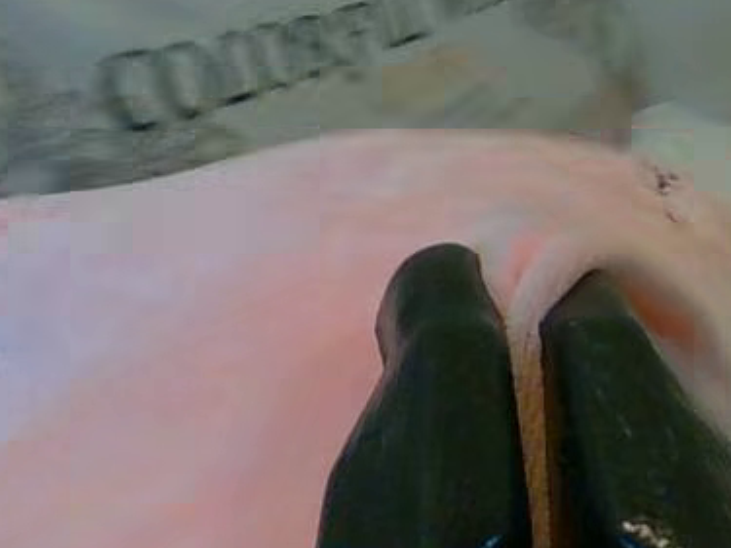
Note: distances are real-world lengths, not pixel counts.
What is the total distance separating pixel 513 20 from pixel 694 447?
3.505 ft

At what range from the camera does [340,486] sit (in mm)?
66

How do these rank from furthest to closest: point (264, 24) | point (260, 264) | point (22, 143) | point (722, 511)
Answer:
1. point (264, 24)
2. point (22, 143)
3. point (260, 264)
4. point (722, 511)

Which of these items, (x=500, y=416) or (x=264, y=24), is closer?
(x=500, y=416)

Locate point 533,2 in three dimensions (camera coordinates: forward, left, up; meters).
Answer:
(1.108, -0.239, 0.389)

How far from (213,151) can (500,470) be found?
0.63m

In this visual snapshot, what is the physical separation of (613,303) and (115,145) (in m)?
0.57

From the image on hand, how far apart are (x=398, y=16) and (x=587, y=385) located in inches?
33.59

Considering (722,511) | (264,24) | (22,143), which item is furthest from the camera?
(264,24)

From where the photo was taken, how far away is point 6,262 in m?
0.20

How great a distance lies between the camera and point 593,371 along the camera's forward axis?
0.07 meters

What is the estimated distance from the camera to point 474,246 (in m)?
0.11

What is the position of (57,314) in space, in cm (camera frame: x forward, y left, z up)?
(17.7, 6.5, -0.8)

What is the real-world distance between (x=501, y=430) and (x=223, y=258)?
11.0 cm

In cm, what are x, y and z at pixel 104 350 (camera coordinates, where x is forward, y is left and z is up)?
(16.4, 5.1, -1.5)

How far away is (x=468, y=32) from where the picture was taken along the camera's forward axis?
962 millimetres

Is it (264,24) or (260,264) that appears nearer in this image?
(260,264)

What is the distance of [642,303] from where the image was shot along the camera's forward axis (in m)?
0.10

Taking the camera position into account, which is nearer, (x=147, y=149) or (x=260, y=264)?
(x=260, y=264)

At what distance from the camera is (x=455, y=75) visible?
3.048ft

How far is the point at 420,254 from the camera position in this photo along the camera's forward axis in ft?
0.30

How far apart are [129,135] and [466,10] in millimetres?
519

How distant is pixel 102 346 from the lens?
16.5cm
